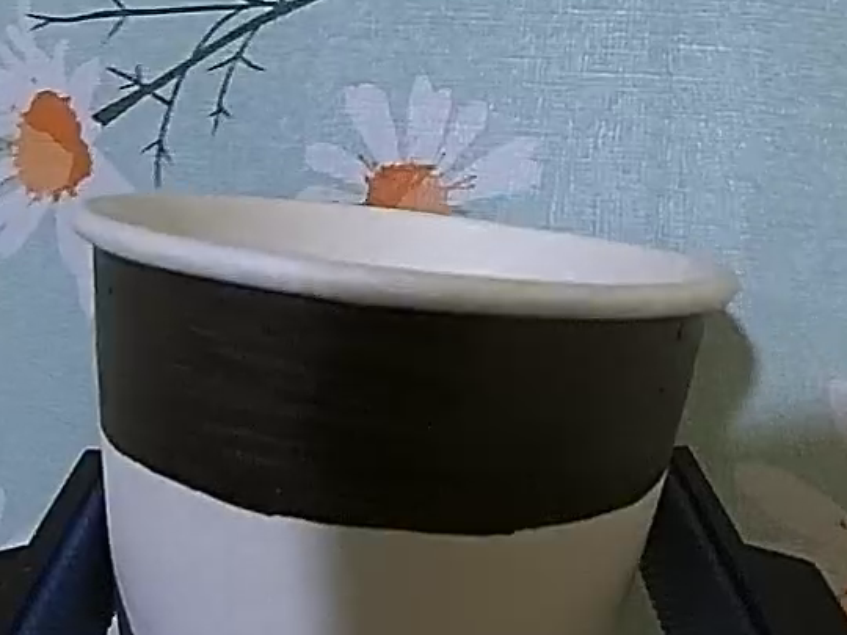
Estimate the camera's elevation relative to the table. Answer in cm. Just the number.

14.8

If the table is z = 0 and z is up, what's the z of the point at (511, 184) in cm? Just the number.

0.0

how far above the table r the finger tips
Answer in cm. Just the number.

2.3

